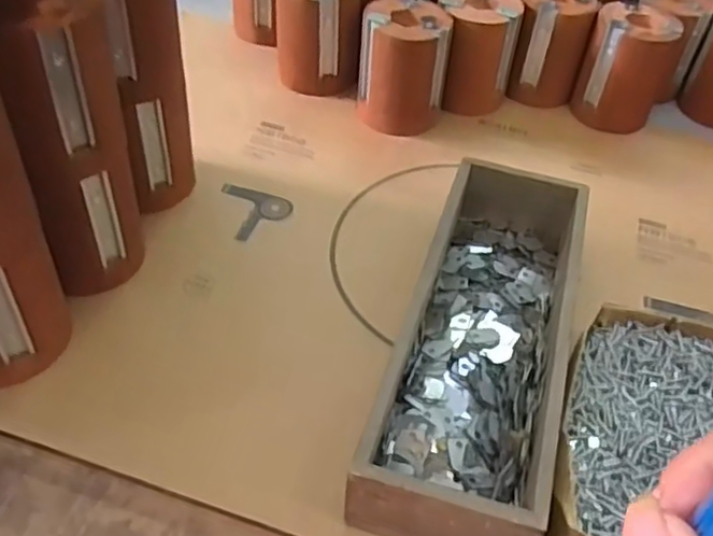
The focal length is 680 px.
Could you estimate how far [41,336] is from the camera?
44.5 centimetres

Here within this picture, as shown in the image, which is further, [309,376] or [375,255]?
[375,255]

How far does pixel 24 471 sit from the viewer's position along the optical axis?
16.57 inches

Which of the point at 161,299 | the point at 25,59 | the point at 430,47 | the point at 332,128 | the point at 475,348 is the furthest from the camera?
the point at 332,128

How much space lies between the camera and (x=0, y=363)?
42.6 centimetres

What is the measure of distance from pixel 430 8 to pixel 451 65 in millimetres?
53

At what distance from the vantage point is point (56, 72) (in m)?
0.38

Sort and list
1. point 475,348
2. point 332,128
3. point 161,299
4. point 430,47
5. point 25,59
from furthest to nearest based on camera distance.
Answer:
point 332,128
point 430,47
point 161,299
point 475,348
point 25,59

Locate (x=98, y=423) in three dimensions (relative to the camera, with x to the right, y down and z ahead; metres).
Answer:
(-0.162, 0.098, 0.440)

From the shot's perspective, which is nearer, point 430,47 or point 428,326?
point 428,326

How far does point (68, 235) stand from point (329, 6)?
1.046 ft

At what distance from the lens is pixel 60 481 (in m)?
0.41

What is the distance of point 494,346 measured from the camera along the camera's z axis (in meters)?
0.45

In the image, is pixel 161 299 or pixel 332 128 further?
pixel 332 128

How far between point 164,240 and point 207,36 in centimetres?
30.5

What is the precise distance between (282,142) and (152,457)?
31.5 cm

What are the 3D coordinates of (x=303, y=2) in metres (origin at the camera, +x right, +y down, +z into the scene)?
(-0.046, -0.234, 0.608)

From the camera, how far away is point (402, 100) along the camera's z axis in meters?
0.61

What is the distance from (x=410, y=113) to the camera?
0.62 meters

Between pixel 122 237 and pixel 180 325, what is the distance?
0.238ft

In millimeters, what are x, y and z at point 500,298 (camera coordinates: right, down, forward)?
(103, 22, 484)

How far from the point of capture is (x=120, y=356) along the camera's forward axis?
0.47 metres

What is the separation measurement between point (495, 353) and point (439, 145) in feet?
0.81
